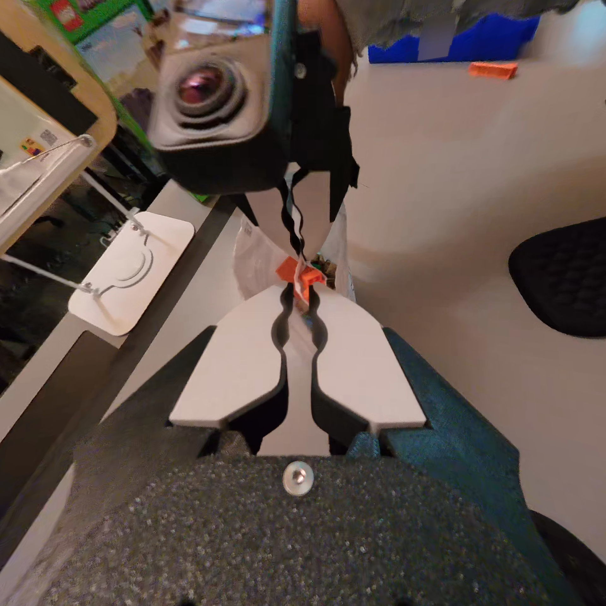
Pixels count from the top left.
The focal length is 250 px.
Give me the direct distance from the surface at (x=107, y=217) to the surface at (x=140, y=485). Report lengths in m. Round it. Straight line: 2.14 m.
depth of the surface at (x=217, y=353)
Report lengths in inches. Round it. 3 in from the camera.
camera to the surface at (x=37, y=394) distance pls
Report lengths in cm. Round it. It's about 39 cm away.
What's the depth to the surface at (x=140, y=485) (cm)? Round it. Roughly 5 cm from the viewpoint.
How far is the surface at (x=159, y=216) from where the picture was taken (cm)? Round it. Roughly 49 cm from the viewpoint.
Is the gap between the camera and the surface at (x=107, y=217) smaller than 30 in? No
